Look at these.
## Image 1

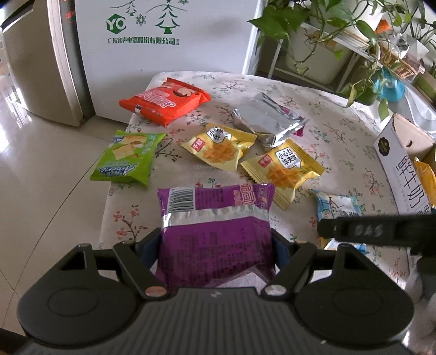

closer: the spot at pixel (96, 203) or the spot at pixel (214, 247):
spot at pixel (214, 247)
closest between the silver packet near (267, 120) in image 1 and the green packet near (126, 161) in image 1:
green packet
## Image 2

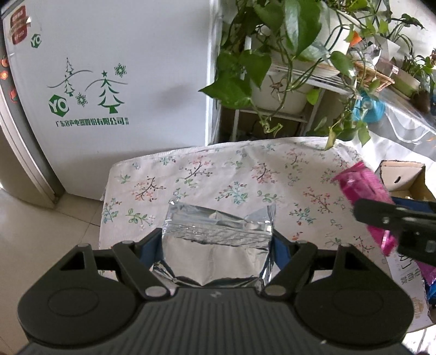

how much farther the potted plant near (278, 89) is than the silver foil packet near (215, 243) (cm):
19
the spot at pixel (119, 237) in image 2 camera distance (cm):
25
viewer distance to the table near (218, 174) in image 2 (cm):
35
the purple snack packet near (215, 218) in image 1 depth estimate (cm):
13
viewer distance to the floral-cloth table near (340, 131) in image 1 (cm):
33
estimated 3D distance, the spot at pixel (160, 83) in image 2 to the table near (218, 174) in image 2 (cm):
18
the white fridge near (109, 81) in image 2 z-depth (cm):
29
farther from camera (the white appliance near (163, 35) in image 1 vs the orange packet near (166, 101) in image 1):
white appliance
